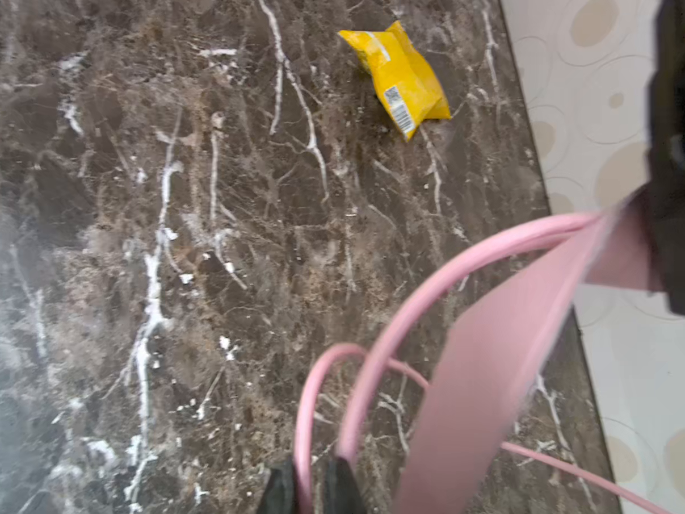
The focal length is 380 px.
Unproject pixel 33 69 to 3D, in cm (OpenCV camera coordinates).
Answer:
(-25.9, -14.7, 29.9)

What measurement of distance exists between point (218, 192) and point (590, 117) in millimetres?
534

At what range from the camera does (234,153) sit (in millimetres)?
370

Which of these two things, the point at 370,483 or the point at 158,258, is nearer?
the point at 158,258

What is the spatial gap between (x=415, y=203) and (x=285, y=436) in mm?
283

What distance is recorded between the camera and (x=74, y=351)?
27.4cm

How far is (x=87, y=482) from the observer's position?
26.2 cm

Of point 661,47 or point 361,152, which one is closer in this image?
point 661,47

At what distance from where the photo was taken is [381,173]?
1.484ft

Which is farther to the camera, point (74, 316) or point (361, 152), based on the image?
point (361, 152)

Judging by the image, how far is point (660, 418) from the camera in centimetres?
52.7

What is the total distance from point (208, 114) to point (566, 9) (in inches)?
21.78

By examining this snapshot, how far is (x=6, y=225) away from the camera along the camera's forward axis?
269 millimetres

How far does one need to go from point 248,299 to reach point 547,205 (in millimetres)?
466

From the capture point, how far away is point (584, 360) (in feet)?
1.84

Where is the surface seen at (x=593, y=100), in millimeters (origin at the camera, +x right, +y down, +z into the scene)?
(350, -206, 573)

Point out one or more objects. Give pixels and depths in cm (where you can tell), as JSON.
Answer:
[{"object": "headband", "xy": [491, 373]}, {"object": "yellow packet", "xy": [399, 78], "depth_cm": 41.7}, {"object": "thin cable", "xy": [301, 426]}]

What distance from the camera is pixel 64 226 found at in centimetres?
28.7
